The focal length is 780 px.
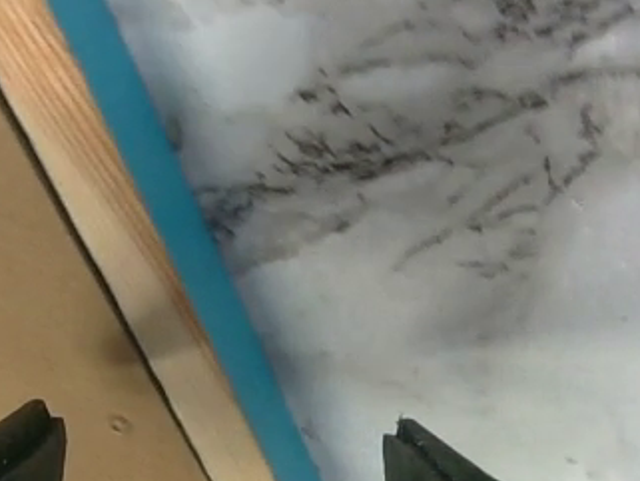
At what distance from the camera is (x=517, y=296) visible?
0.512ft

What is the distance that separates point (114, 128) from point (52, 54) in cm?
1.6

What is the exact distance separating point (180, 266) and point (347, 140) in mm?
39

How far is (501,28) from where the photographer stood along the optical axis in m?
0.135

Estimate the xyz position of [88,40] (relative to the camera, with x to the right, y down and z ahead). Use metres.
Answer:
(-0.040, -0.034, 0.135)

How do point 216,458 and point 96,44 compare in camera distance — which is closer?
point 96,44

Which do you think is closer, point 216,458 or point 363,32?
point 363,32

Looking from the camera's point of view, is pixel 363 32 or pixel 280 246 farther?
pixel 280 246

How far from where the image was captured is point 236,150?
15.2 cm

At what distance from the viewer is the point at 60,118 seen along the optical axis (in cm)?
13.4

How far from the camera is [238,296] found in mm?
166

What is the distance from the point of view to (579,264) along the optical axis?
0.496 feet

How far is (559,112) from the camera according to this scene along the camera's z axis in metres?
0.140

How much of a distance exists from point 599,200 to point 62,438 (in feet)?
0.353

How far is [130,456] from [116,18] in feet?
0.304

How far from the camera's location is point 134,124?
143 millimetres

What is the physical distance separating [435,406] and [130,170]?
8.3 cm

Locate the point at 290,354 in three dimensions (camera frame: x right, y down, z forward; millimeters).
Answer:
(-7, 25, 171)

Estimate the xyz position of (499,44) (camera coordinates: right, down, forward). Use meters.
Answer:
(0.029, -0.032, 0.136)

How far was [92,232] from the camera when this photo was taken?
14.4 centimetres
